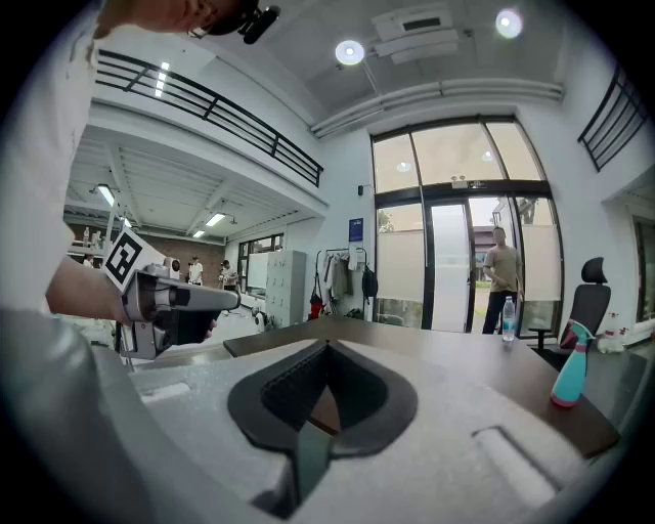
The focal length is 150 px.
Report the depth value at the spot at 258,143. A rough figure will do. 208 centimeters.
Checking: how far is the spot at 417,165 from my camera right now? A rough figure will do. 249 centimeters.
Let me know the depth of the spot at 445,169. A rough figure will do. 220 centimeters.
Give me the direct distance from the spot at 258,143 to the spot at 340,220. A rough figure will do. 206 centimeters.
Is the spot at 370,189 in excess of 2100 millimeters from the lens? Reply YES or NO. YES.
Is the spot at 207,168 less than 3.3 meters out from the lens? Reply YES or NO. YES.
